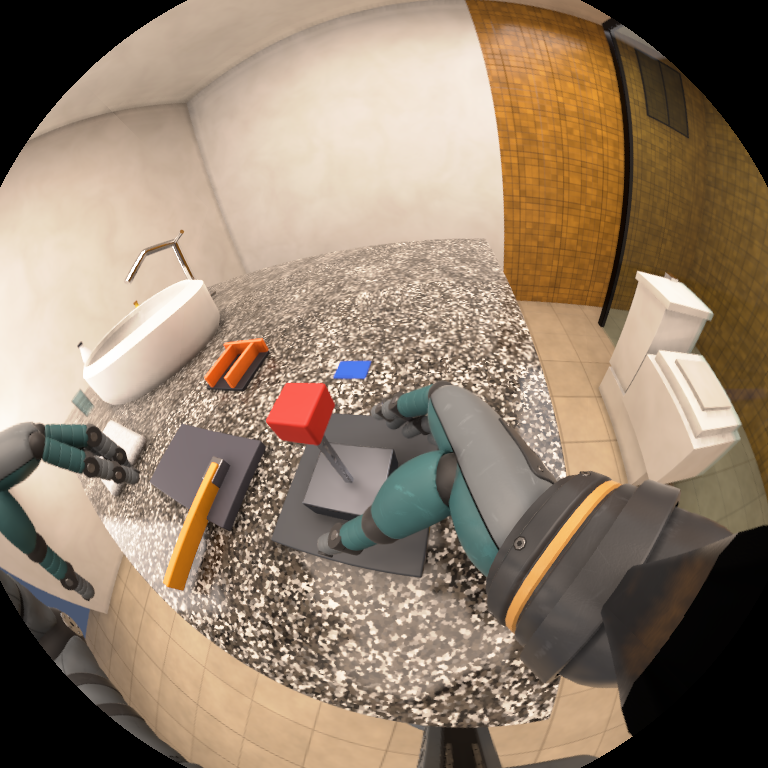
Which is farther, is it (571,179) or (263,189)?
(263,189)

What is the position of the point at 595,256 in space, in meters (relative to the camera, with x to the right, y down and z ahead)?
(1.717, -1.035, 1.435)

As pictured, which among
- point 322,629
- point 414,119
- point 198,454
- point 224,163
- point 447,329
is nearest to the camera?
point 322,629

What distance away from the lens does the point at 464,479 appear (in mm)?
82

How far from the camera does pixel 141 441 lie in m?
0.336

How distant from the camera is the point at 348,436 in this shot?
0.274 metres

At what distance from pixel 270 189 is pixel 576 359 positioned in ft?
8.698

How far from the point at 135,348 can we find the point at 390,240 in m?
1.876

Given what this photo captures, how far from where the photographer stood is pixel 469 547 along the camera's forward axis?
6.9cm

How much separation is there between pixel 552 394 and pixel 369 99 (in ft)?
7.407

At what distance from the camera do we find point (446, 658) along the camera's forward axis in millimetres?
119

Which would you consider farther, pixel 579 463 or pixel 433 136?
pixel 433 136

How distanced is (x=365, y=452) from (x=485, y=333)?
27.3 centimetres

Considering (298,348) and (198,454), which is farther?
(298,348)

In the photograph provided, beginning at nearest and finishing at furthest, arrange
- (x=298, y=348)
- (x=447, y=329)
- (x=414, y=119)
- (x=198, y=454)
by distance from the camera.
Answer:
(x=198, y=454)
(x=447, y=329)
(x=298, y=348)
(x=414, y=119)

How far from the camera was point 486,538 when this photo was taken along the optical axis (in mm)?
64

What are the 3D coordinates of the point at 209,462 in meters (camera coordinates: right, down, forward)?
(-0.232, 0.104, 0.281)

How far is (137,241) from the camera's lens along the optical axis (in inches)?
41.11

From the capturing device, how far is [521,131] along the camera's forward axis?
3.152ft

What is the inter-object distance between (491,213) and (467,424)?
6.610 ft

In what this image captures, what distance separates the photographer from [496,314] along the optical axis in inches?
16.20

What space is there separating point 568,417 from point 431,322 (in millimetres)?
1176

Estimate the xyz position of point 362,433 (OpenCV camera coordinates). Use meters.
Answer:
(-0.023, 0.053, 0.274)
